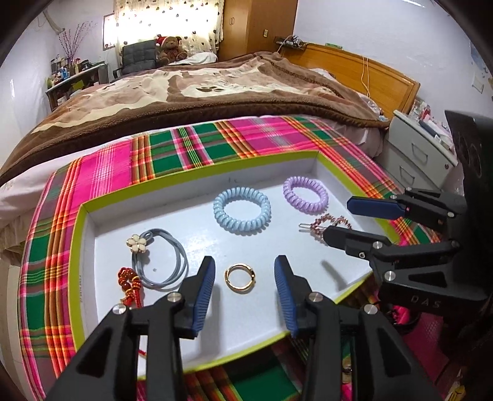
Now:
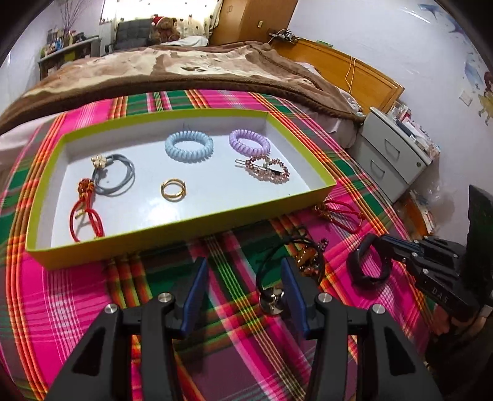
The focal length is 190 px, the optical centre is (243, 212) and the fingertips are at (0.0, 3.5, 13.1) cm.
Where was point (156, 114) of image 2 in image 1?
[195, 171]
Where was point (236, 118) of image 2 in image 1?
[286, 162]
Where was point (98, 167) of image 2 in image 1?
[138, 252]
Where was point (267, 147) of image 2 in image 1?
[326, 198]
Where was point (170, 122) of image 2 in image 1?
[214, 178]
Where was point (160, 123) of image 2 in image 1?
[202, 180]
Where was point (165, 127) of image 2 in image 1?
[208, 184]
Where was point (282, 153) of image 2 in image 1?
[341, 203]
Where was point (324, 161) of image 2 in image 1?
[377, 199]
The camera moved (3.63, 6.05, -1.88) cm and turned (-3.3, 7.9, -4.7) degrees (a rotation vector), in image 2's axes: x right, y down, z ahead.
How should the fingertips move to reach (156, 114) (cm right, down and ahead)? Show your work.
Match in image 1: (195, 171)
Lens distortion: too large to triangulate
Depth by eye ~ 18.3 cm
Right of the camera ~ -10.2 cm
Down from the camera ~ -11.3 cm
Offset = (right, down, depth) - fingertips = (-10.2, -11.3, 18.3) - (0.0, 3.5, 13.1) = (-10.2, -14.8, 5.2) cm
Between the fingers? no
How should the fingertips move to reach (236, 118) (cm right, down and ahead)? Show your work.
Match in image 1: (286, 162)
Lens distortion: too large to triangulate
Depth by eye ~ 23.5 cm
Right of the camera ~ -1.0 cm
Down from the camera ~ -12.7 cm
Offset = (right, down, depth) - fingertips = (-1.0, -12.7, 23.5) - (0.0, 3.5, 13.1) = (-1.0, -16.2, 10.4) cm
Between the fingers? no
